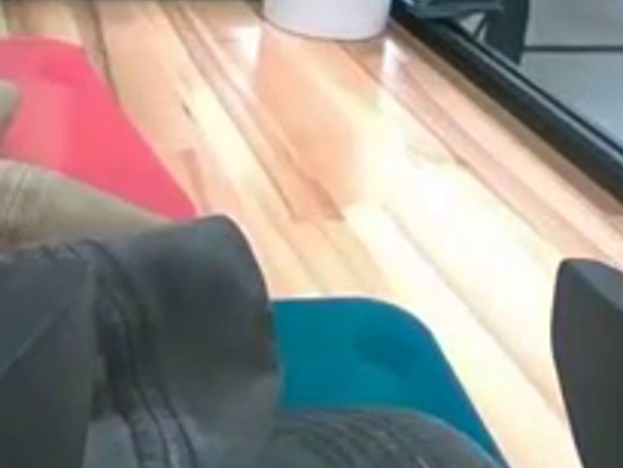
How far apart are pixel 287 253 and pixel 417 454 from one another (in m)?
0.223

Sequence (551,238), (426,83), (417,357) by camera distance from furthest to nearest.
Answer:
(426,83), (551,238), (417,357)

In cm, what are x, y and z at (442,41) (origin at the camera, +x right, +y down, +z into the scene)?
(9.2, -13.9, 70.1)

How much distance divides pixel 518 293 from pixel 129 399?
0.275m

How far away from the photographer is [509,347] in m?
0.410

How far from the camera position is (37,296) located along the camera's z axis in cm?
9.0

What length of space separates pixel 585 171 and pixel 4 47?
32.4 centimetres

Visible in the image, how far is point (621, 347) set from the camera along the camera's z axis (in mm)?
95

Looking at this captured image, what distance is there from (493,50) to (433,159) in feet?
0.552

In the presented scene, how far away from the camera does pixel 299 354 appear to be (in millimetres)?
294

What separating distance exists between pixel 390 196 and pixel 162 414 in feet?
1.056

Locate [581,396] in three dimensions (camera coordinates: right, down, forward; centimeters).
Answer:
(2.7, 1.6, 10.3)

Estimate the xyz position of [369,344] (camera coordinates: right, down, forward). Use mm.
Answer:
(16, 32, 297)

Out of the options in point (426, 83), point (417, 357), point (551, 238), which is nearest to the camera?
point (417, 357)

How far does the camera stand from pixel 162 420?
0.197 m

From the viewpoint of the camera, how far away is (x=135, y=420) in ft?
0.641

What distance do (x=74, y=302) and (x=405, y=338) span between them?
211 millimetres

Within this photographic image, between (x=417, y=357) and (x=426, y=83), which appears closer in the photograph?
(x=417, y=357)

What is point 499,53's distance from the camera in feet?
2.234

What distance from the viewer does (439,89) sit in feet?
2.112

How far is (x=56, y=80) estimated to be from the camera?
0.438 meters
